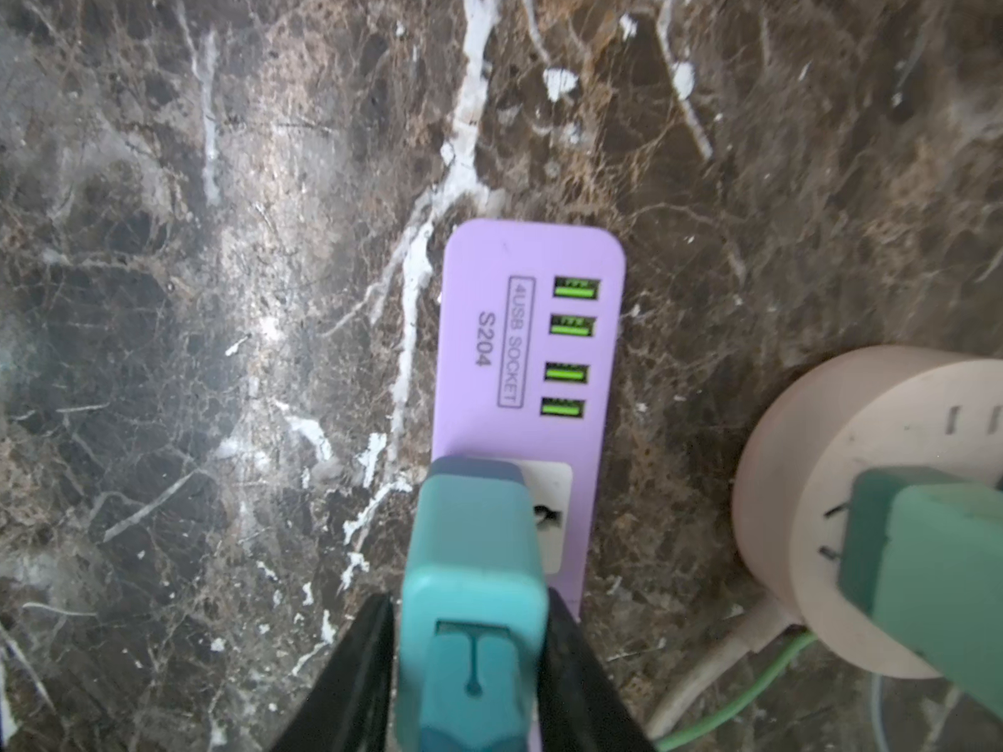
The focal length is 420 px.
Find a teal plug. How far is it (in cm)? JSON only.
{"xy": [476, 601], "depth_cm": 7.6}
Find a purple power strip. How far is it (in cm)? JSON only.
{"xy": [506, 259], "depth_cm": 11.1}
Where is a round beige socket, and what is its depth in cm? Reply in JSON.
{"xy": [890, 405], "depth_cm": 12.2}
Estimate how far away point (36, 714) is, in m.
0.169
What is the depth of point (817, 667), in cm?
17.2
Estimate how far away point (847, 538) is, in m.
0.127
